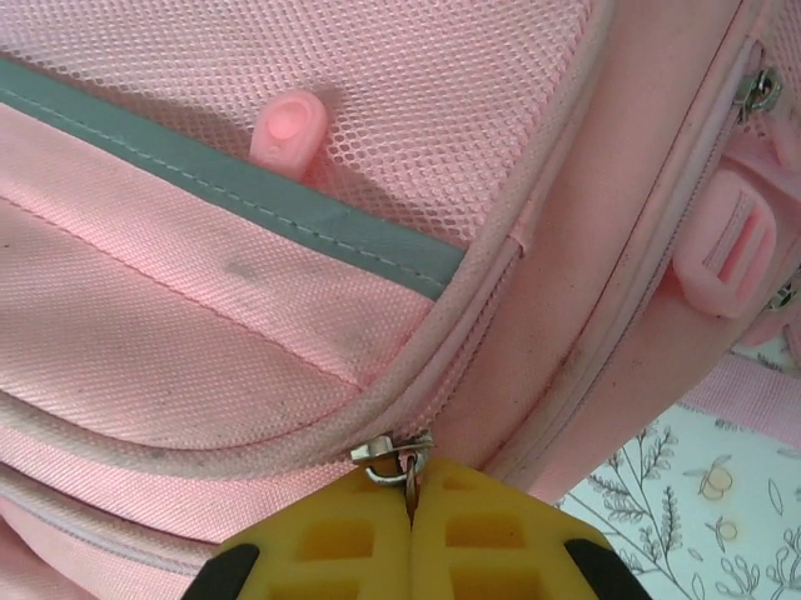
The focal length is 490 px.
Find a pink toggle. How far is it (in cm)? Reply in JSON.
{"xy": [290, 128], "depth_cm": 9.0}
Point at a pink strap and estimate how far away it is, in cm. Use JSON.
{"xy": [755, 396], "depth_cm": 19.4}
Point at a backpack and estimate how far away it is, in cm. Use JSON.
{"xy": [307, 230], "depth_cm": 8.7}
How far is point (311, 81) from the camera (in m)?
0.096
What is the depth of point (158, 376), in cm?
8.6
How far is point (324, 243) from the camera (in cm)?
8.7
